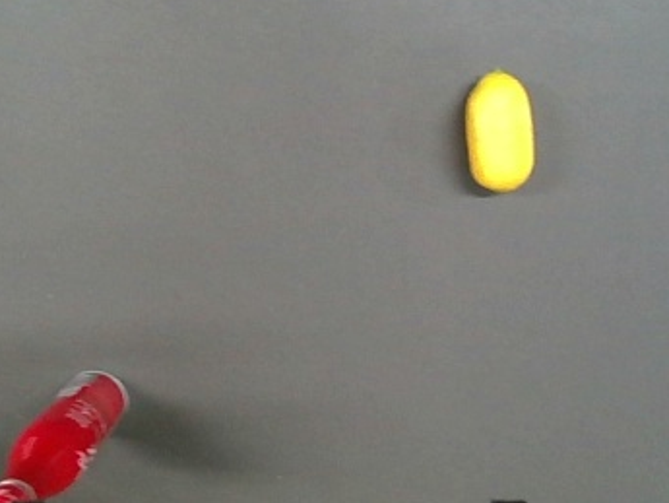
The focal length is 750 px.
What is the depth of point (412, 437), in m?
0.643
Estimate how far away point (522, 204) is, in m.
0.596
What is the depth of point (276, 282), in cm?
61.2
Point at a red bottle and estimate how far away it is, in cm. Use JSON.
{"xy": [55, 447], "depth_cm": 51.6}
